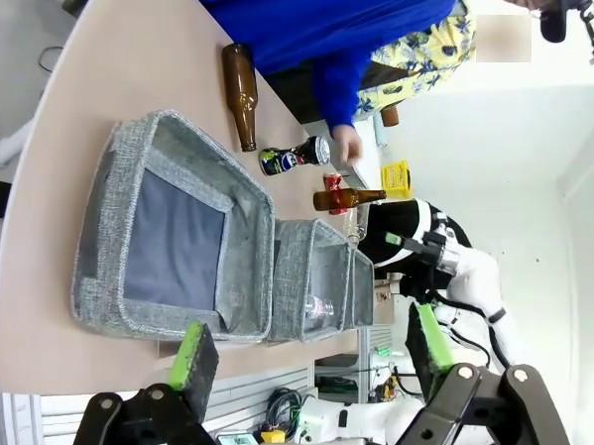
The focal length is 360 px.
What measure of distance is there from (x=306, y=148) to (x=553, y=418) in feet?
2.030

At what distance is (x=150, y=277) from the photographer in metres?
0.402

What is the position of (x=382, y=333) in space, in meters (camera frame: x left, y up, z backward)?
(-0.603, -0.782, -2.409)

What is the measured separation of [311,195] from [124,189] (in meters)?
0.668

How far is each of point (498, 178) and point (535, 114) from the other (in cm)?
109.0

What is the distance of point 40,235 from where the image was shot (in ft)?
0.880

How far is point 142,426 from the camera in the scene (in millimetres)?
85

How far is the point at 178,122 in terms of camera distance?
358mm

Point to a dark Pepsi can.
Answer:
[296, 158]

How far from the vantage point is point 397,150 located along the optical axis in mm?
2708

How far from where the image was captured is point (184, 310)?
17.61 inches

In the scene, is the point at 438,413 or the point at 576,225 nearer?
the point at 438,413

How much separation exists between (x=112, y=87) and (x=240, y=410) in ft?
2.398

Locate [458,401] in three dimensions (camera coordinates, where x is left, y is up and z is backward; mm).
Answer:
(-42, -47, -79)

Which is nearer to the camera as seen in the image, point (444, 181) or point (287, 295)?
point (287, 295)

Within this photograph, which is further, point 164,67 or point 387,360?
point 387,360

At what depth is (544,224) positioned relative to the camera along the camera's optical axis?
9.876 ft

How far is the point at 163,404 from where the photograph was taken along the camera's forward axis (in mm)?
89
